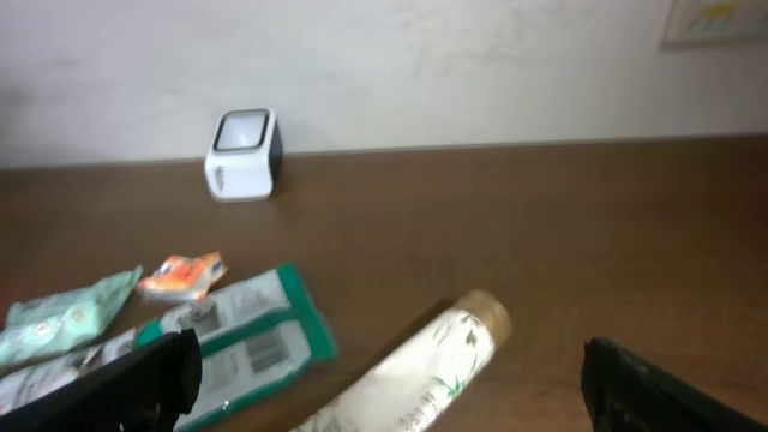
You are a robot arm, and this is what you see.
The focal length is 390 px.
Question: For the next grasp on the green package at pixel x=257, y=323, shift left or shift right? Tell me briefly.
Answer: Left, no doubt.

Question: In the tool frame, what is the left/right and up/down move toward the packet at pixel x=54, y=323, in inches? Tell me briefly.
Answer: Go 11.2 inches left and 6.1 inches down.

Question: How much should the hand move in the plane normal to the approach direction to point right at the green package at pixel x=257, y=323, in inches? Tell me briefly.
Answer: Go 4.3 inches left and 6.2 inches down.

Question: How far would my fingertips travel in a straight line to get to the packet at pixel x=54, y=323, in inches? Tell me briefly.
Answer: Looks like 14.8 inches.

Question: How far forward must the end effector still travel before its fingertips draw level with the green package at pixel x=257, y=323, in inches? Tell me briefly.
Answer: I'd say 7.9 inches.

